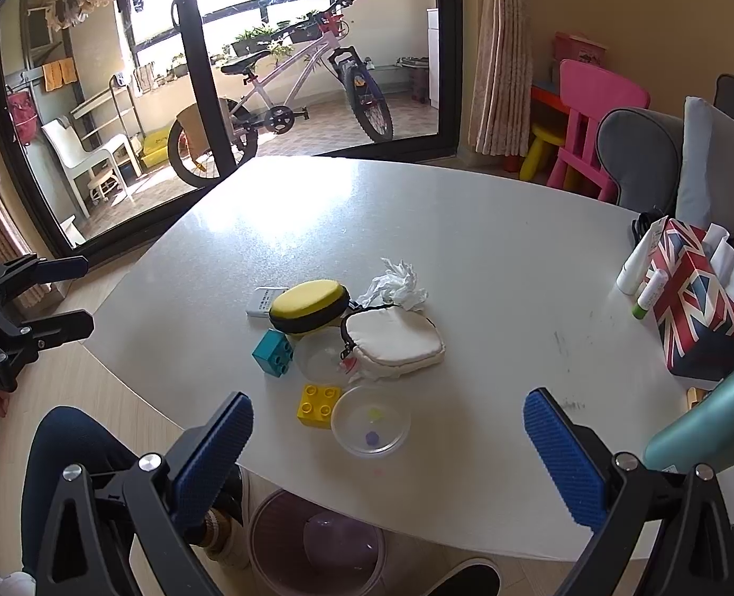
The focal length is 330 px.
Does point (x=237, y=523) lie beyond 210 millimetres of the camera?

Yes.

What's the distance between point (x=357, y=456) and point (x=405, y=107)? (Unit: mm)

2580 millimetres.

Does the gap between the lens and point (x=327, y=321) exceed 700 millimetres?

No.

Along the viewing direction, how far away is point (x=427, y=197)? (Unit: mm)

477 millimetres.

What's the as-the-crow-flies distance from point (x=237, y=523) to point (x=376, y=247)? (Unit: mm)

605 millimetres.

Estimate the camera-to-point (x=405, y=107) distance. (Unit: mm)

2226 millimetres.

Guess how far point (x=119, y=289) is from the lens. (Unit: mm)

424 millimetres.

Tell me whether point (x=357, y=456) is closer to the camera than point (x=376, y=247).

Yes.

